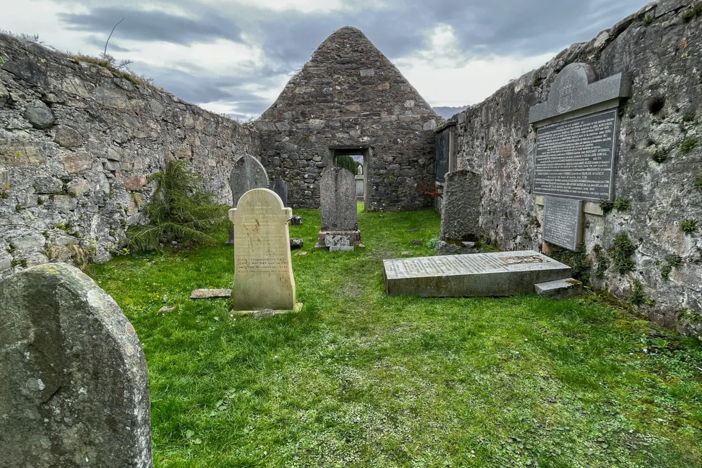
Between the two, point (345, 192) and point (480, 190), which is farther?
point (345, 192)

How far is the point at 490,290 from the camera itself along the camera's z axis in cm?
421

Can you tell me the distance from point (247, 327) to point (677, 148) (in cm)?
427

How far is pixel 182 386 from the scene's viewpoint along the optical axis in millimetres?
2596

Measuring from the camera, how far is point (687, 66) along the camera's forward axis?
2.98 meters

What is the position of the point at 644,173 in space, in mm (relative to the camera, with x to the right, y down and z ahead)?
(2810, -576, 3389)

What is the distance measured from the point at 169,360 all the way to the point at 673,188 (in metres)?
4.60

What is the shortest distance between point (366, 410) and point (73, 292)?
1822 mm

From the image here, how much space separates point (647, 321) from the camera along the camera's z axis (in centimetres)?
334

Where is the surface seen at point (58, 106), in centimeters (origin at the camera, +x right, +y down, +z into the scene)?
(-371, -162, 449)

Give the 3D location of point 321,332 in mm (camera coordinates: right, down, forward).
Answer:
(-290, 978, 3494)

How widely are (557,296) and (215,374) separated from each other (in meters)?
3.67

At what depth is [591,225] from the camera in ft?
13.6

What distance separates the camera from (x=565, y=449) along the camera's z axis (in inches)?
78.5

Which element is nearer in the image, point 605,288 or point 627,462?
point 627,462

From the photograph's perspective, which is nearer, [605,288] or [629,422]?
[629,422]

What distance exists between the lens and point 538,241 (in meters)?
5.29

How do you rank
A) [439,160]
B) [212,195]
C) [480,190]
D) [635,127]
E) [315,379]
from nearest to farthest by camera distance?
[315,379]
[635,127]
[480,190]
[212,195]
[439,160]

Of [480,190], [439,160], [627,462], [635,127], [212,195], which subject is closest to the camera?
[627,462]

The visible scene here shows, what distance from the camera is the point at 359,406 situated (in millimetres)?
2398

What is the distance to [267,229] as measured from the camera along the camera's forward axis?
3.85 m

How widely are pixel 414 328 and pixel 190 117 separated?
6.77 meters

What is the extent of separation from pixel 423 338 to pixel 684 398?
5.94 ft
